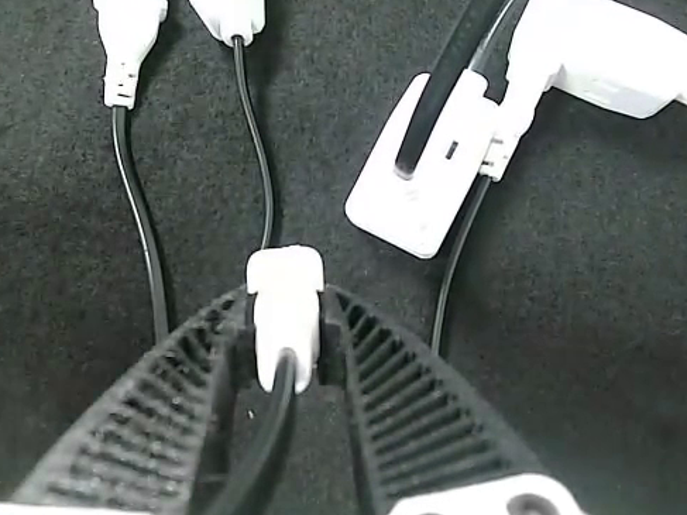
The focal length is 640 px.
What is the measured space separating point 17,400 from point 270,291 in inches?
4.51

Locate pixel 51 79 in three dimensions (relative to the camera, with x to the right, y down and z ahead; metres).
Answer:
(-0.102, -0.062, 0.221)

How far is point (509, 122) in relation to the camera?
0.189 meters

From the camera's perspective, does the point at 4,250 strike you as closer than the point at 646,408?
No

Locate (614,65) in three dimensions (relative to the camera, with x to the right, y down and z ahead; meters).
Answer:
(0.077, -0.054, 0.181)

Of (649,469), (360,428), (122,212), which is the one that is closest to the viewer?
(360,428)

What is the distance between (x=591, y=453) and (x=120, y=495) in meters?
0.141

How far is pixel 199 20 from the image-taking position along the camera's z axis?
221 millimetres

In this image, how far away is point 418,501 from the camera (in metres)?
0.081

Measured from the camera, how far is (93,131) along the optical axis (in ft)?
0.706

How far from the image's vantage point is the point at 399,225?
0.611 feet

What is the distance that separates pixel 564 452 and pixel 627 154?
0.091 m

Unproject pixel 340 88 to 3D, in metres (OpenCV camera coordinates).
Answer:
(-0.001, -0.057, 0.211)

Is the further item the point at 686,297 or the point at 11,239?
the point at 11,239

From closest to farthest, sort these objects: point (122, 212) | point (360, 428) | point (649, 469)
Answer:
point (360, 428)
point (649, 469)
point (122, 212)

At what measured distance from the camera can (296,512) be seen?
185mm

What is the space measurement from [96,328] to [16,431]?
3.8 centimetres

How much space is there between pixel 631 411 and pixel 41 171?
0.649ft

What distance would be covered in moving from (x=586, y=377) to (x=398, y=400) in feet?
0.348

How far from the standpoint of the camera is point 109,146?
214 millimetres

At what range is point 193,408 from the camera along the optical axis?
0.317 ft

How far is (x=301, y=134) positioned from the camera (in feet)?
0.686

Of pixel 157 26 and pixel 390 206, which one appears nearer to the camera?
pixel 390 206
